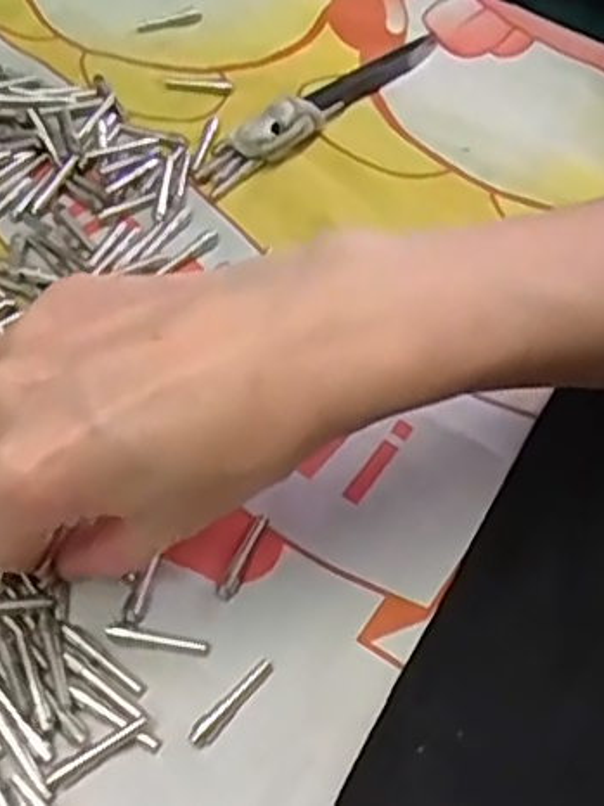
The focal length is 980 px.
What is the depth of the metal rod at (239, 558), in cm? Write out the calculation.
Opposite edges: (266, 517), (221, 599)
Physical size across the view ≈ 2.8 cm
Size in the image = sqrt((266 - 221)^2 + (599 - 517)^2) = 94 px
Distance from the camera = focal length * physical size / size in the image = 980 * 2.8 / 94 = 29.2 cm
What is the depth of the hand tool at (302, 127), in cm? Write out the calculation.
Opposite edges: (207, 194), (434, 35)
Physical size across the view ≈ 11.3 cm
Size in the image = sqrt((434 - 207)^2 + (194 - 35)^2) = 277 px
Distance from the camera = focal length * physical size / size in the image = 980 * 11.3 / 277 = 40.0 cm
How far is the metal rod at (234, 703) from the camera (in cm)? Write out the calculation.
Opposite edges: (267, 659), (192, 746)
Physical size across the view ≈ 3.1 cm
Size in the image = sqrt((267 - 192)^2 + (746 - 659)^2) = 115 px
Distance from the camera = focal length * physical size / size in the image = 980 * 3.1 / 115 = 26.4 cm
